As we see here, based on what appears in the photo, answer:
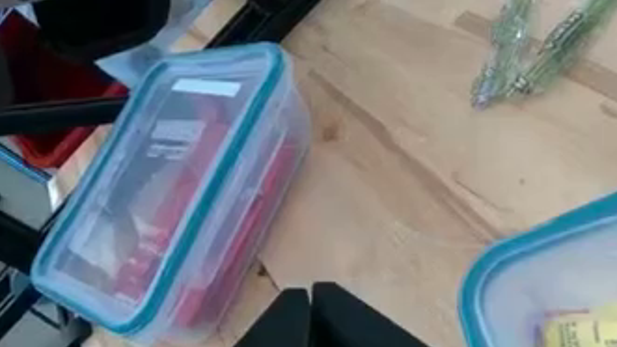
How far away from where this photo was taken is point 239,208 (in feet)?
1.33

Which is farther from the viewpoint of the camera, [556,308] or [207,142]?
[207,142]

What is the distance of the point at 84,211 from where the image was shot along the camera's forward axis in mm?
471

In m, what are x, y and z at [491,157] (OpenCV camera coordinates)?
(0.107, -0.009, 0.368)

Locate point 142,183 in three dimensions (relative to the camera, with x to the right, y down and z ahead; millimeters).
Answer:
(-126, 8, 451)

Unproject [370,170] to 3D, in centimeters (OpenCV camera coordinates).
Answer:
(4.1, -0.1, 42.1)

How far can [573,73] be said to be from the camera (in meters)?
0.37

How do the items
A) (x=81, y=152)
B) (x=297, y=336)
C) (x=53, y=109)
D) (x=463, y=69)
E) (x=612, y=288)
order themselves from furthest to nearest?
(x=81, y=152)
(x=53, y=109)
(x=463, y=69)
(x=612, y=288)
(x=297, y=336)

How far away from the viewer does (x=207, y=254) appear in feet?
1.27

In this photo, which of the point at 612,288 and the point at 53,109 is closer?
the point at 612,288

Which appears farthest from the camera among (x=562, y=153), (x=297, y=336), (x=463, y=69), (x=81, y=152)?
(x=81, y=152)

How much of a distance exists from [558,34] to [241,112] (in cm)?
20.6

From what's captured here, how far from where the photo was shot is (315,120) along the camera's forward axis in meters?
0.49

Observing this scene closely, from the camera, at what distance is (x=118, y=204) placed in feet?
1.50

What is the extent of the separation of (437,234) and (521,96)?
0.328 feet

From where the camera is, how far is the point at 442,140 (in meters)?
0.40

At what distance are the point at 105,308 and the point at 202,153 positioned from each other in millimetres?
123

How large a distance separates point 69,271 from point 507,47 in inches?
13.48

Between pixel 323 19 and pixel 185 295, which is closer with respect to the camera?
pixel 185 295

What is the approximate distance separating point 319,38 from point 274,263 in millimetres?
224

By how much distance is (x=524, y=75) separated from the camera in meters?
0.39

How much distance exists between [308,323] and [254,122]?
12.80 inches

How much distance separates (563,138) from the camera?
1.137ft
